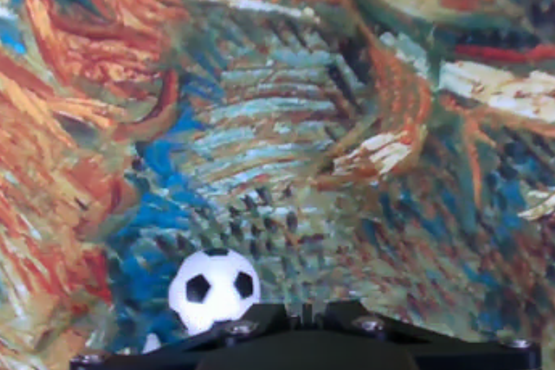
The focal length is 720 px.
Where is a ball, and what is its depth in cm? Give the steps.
Location: (213, 288)
Endpoints: (170, 308), (252, 267)
Apparent span = √((252 - 170)² + (308 - 267)²) = 92 px
Physical span ≈ 3.6 cm
Distance = focal length · physical span / apparent span = 720 · 3.6 / 92 = 28.2 cm
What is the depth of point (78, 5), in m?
0.28
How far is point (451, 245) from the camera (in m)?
0.31
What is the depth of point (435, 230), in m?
0.31
